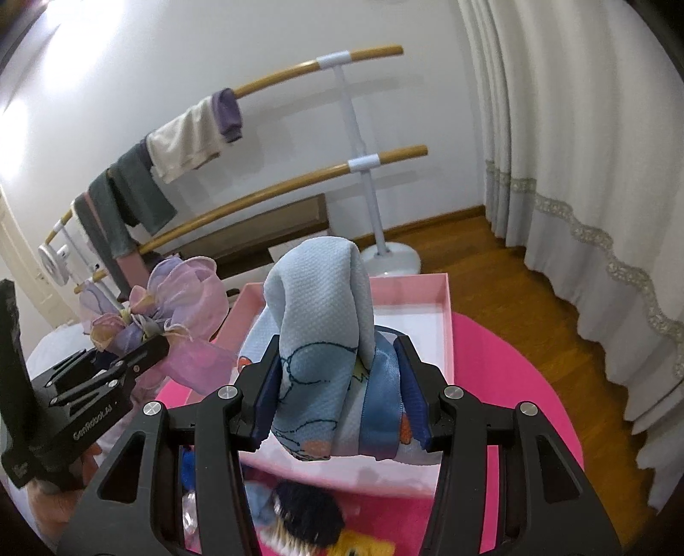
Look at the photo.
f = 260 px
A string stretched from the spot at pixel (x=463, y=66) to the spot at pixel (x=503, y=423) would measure 63in.
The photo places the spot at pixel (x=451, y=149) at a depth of 53in.
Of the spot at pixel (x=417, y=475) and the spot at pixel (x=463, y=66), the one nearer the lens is the spot at pixel (x=417, y=475).
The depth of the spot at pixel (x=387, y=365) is 4in.
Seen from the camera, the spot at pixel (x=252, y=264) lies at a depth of 52in.
